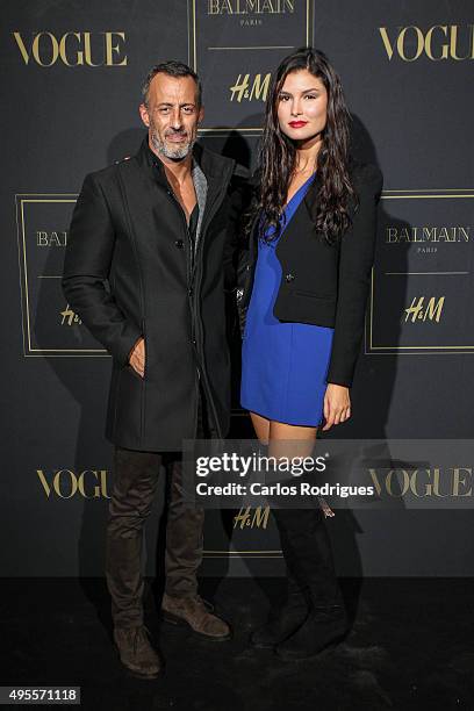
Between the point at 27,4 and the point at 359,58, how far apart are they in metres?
1.24

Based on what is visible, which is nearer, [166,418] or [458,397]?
[166,418]

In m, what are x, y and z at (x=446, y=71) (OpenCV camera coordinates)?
(0.77, -1.05, 2.82)

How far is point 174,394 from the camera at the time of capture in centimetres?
243

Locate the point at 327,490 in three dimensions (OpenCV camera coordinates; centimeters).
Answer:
(37, 56, 316)

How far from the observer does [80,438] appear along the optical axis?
3096 millimetres

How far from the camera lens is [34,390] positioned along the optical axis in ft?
10.0

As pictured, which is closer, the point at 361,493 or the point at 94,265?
the point at 94,265

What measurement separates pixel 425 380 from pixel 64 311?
1451mm

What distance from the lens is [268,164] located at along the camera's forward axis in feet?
7.89

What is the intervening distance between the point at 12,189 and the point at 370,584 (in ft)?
6.92

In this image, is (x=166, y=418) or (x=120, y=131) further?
(x=120, y=131)

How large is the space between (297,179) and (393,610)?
166 centimetres

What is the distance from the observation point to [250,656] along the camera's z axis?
2.61 meters

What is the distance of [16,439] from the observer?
3088 millimetres

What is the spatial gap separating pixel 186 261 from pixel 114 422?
0.58m

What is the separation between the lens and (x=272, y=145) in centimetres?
238

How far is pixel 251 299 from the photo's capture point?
248 centimetres

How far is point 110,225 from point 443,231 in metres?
1.30

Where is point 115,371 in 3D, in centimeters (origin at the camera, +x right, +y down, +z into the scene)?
(-40, 5, 253)

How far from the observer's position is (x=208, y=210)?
2.41m
